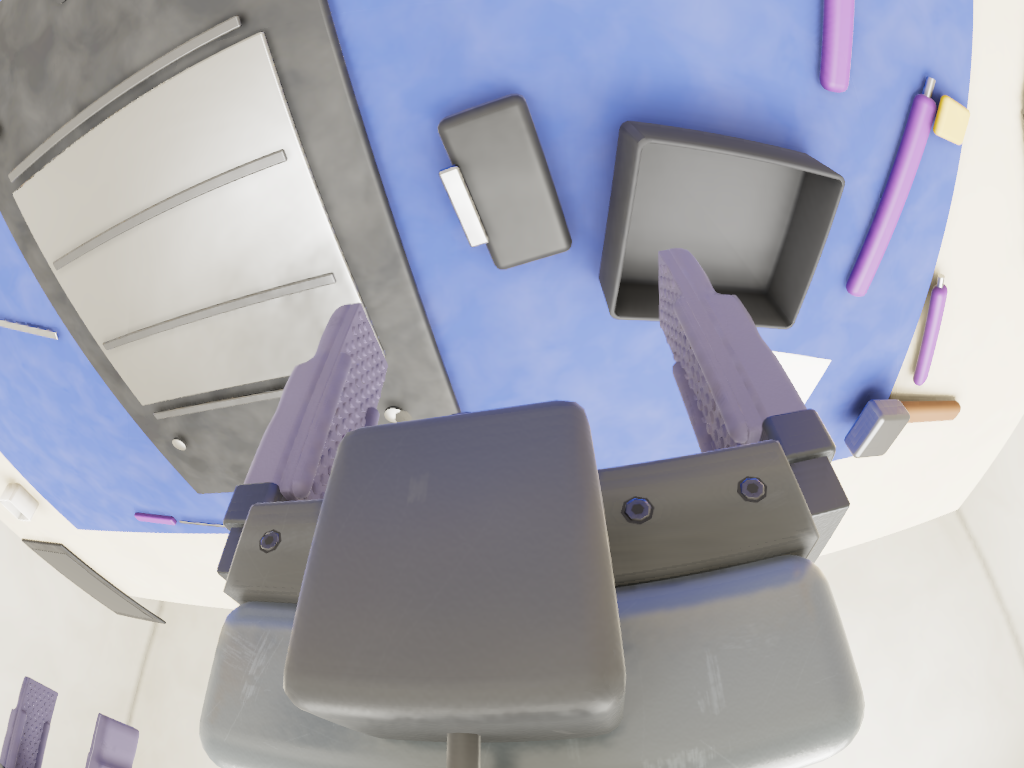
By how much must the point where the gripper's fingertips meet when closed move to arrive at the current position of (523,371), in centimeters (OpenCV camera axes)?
(0.8, 1.4, 21.2)

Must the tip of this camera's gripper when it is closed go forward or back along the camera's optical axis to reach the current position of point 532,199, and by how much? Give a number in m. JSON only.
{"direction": "forward", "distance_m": 0.104}

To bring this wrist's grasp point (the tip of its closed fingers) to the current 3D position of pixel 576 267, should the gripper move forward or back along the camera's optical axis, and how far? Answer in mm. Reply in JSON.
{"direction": "forward", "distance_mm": 154}

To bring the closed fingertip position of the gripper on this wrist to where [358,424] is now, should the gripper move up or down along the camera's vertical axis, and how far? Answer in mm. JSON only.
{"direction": "down", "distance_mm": 36}

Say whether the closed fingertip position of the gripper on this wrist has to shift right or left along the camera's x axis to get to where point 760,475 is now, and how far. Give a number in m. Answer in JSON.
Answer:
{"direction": "right", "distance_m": 0.037}

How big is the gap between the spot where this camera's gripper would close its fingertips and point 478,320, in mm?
183

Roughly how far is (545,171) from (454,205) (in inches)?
2.10

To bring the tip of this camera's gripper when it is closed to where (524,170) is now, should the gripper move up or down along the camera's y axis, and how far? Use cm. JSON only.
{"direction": "up", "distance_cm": 9.2}

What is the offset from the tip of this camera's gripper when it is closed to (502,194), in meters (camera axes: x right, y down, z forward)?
(-0.006, -0.081, 0.102)

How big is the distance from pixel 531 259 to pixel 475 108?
9.6 cm

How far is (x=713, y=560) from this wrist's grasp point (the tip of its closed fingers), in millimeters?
112

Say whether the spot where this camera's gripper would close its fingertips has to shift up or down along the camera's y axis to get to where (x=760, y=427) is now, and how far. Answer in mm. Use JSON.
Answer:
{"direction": "down", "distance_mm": 32}

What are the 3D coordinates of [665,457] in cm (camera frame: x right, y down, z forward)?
(14.4, 6.9, 44.2)

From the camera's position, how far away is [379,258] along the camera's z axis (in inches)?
11.57

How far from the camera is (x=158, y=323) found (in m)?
0.31

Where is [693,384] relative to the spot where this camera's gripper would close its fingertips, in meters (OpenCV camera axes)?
(0.048, 0.024, -0.033)

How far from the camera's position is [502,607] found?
0.04m

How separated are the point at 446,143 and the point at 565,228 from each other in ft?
0.28

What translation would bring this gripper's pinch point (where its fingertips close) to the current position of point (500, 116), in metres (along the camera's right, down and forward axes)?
(-0.006, -0.115, 0.072)

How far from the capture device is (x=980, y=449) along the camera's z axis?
49.1 cm
